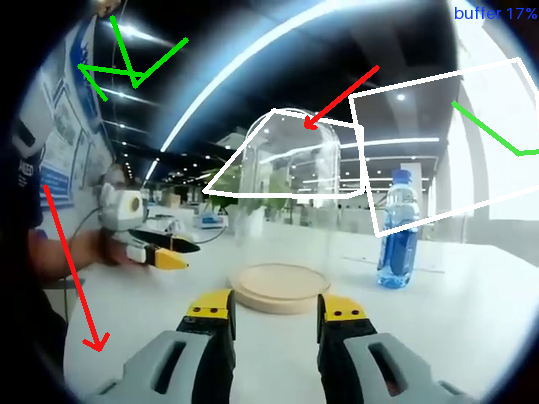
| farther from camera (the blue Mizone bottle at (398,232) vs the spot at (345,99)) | the spot at (345,99) |
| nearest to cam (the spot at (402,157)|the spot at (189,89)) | the spot at (189,89) |
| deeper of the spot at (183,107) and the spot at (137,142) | the spot at (137,142) |
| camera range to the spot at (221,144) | 4.4m |
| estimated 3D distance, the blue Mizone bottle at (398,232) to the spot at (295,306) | 0.2m |
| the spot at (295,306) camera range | 0.2m |
